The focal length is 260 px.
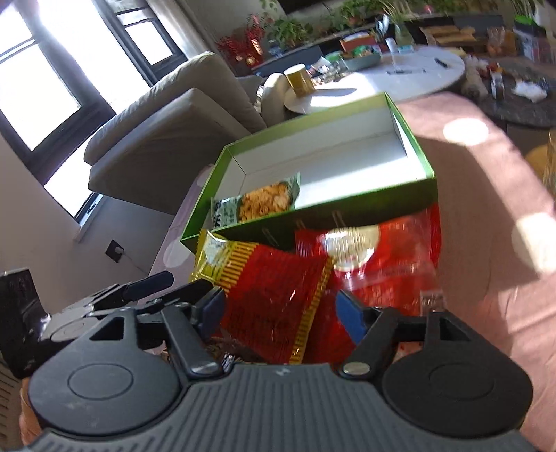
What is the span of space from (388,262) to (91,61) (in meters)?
1.94

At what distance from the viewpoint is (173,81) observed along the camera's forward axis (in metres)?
0.55

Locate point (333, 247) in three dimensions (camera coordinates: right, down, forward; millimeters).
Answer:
(42, 13, 200)

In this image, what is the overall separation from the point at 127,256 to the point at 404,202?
1256 millimetres

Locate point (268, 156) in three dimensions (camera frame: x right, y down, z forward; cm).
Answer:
(-1.9, -12.5, 42.1)

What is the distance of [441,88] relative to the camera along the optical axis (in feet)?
1.82

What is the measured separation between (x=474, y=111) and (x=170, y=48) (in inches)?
96.85

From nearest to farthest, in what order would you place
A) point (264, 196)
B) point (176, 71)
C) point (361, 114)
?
point (264, 196) < point (361, 114) < point (176, 71)

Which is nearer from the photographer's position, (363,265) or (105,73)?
(363,265)

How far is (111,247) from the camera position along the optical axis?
1.03 m

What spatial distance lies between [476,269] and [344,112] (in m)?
0.28

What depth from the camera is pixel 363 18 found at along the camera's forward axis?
1.60 metres

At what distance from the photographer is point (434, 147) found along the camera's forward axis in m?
0.29

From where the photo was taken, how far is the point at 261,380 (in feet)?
0.17

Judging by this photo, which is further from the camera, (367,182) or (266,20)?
(266,20)

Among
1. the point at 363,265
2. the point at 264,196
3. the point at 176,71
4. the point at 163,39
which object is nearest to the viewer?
the point at 363,265

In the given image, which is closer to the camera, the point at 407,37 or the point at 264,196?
the point at 264,196

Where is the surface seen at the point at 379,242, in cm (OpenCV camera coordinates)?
(7.1, 0.8, 17.4)

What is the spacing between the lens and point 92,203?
1.03 meters

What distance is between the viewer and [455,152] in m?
0.27

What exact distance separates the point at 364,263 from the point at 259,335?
0.303ft

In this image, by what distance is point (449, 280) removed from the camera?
187 millimetres

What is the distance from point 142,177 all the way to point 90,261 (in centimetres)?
55.1
